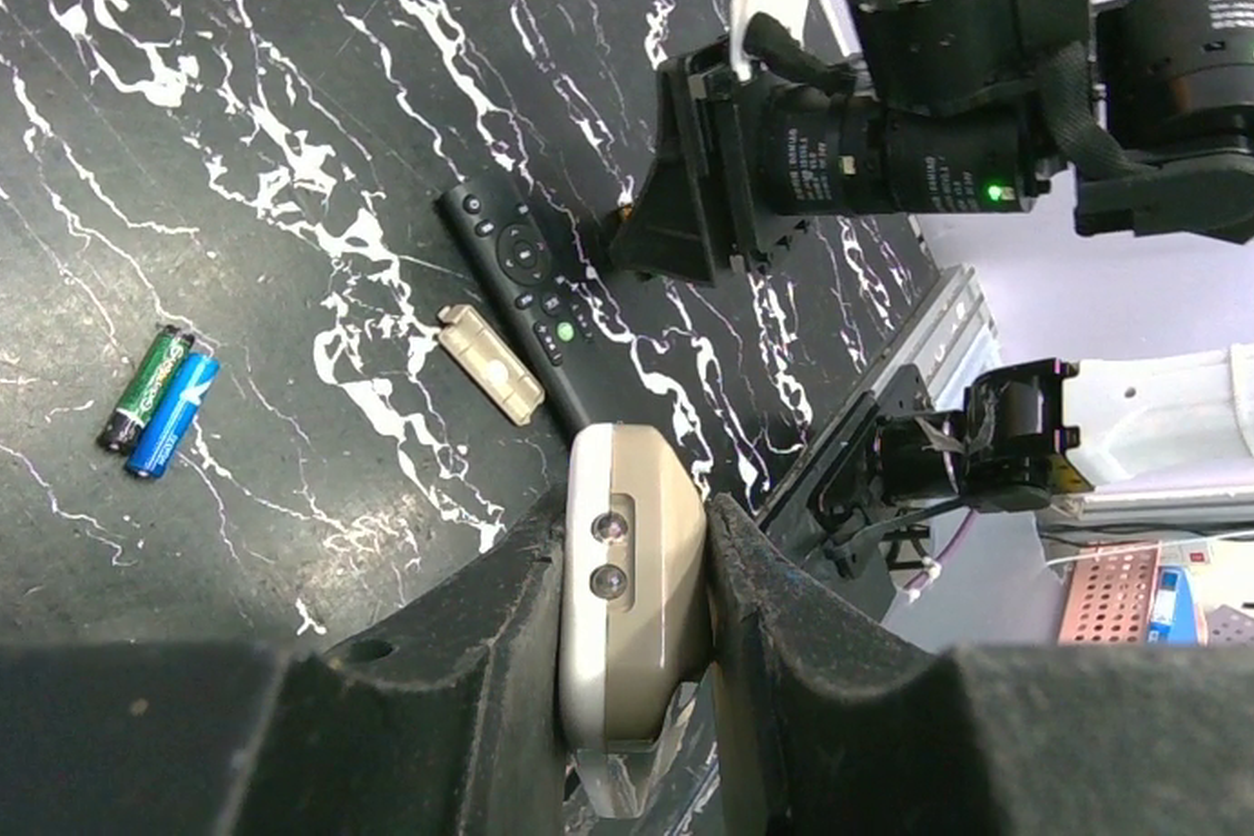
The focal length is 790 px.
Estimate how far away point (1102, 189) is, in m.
0.261
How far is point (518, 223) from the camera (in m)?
0.360
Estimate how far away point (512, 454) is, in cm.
35.5
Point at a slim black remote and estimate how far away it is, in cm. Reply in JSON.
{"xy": [483, 209], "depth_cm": 34.7}
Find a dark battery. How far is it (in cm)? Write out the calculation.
Location: (173, 341)
Edge pixels: (111, 450), (180, 329)
Size in pixels = √((180 - 111)² + (450 - 329)²) = 139 px
Real size ≈ 4.3 cm
Depth = focal length × real size / size in pixels = 790 × 4.3 / 139 = 24.4 cm
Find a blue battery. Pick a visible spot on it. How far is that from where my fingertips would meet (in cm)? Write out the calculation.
Where the fingertips would meet: pixel (641, 502), depth ≈ 14.9 cm
Blue battery: pixel (173, 418), depth ≈ 25.0 cm
Forward = object depth - fingertip depth = 25.0 - 14.9 = 10.1 cm
Right of the fingertips ≈ -15.2 cm
Down from the fingertips ≈ -1.5 cm
Distance = √(forward² + right² + down²) = √(10.1² + (-15.2)² + (-1.5)²) = 18.3 cm
